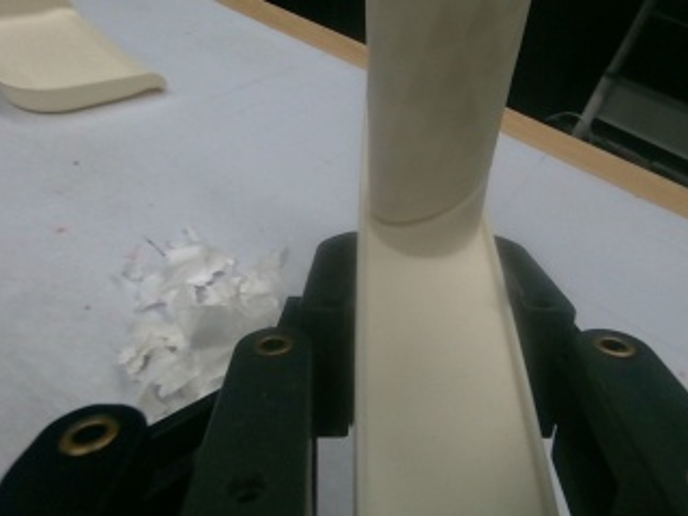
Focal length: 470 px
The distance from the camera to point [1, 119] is 32.5 centimetres.
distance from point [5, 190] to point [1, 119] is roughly 7.9 centimetres
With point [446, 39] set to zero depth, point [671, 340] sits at 18.9 centimetres.
